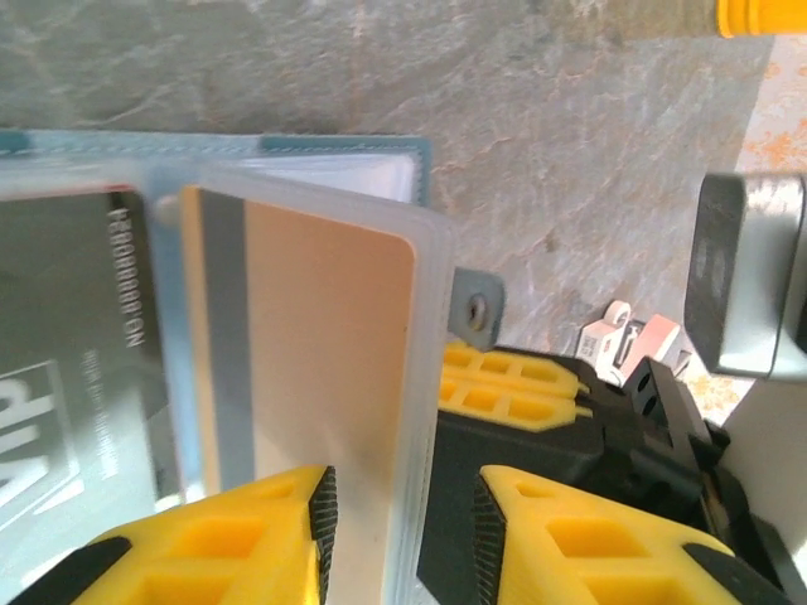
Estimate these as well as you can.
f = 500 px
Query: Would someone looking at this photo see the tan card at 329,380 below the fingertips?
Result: no
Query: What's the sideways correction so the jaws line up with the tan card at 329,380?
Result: left 13 mm
